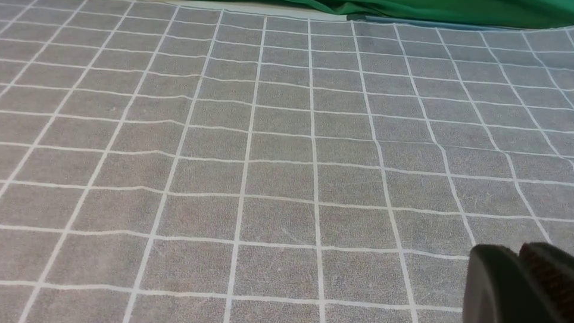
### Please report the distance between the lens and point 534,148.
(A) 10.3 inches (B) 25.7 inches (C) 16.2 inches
C

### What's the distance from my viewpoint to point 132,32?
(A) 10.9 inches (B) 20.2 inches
B

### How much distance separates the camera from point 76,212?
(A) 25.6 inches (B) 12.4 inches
B

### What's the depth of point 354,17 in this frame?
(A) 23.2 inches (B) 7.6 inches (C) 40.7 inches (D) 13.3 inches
A

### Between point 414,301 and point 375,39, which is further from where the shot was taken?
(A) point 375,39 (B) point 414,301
A

